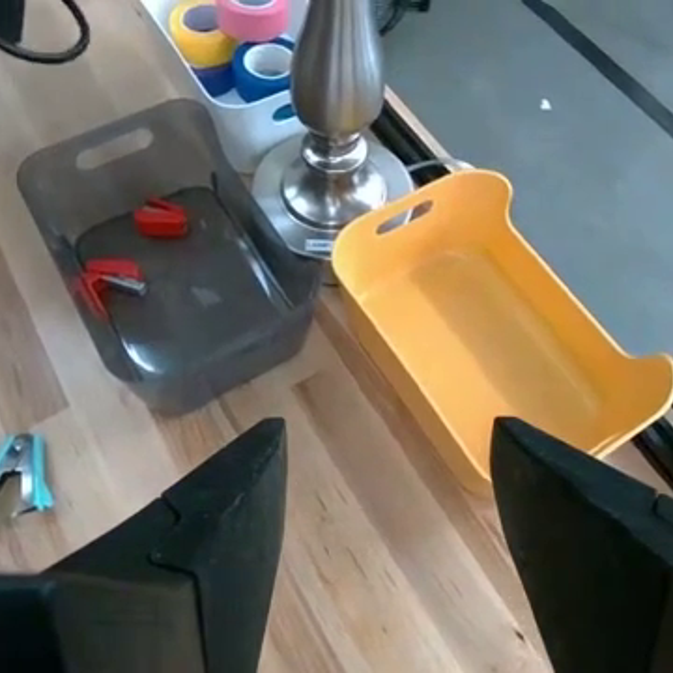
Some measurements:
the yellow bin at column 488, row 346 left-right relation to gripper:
right
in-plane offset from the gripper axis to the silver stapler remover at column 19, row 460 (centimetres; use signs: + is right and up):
(-21.4, -15.0)
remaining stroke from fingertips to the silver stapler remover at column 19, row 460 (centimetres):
23.2
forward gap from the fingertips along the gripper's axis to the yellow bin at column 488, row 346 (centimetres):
31.6
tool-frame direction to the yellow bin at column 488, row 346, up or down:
down
